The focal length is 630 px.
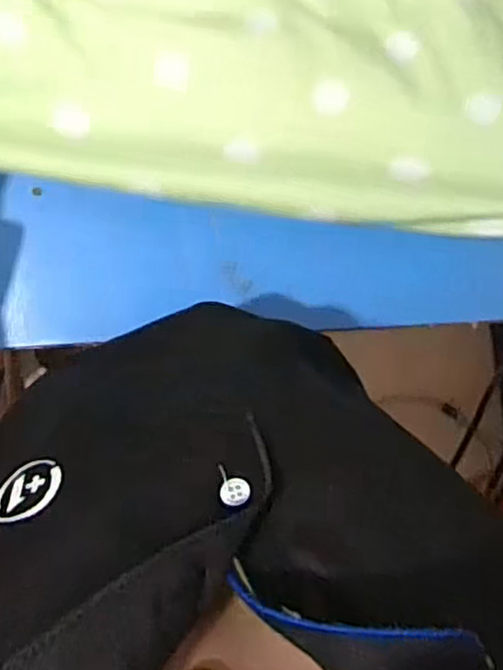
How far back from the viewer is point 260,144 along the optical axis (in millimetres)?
500

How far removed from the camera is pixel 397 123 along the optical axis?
520 millimetres

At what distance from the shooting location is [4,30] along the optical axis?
451mm

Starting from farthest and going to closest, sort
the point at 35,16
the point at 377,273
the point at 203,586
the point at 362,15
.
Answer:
1. the point at 377,273
2. the point at 362,15
3. the point at 35,16
4. the point at 203,586

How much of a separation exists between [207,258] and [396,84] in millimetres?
226

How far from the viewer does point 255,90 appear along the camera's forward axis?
1.633ft

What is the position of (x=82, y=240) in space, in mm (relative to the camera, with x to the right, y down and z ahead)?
(-155, -88, 566)

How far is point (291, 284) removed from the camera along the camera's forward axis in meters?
0.59

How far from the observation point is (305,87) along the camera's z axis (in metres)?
0.51

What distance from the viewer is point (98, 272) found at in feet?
1.88

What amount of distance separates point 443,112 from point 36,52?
0.34 m

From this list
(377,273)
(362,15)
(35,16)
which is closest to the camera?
(35,16)

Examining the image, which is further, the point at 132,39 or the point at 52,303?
the point at 52,303

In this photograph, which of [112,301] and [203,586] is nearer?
[203,586]

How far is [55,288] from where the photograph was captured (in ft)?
1.85

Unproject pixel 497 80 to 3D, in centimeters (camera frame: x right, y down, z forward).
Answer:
(21.2, -22.1, 53.6)

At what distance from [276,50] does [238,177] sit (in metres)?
0.12

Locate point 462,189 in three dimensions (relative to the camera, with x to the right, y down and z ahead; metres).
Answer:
(0.171, -0.120, 0.514)

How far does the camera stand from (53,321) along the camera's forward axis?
0.56m

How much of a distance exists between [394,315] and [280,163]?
193mm

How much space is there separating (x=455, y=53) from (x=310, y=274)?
0.23 m

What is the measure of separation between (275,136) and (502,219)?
19.3cm

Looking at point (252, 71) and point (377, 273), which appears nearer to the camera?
point (252, 71)
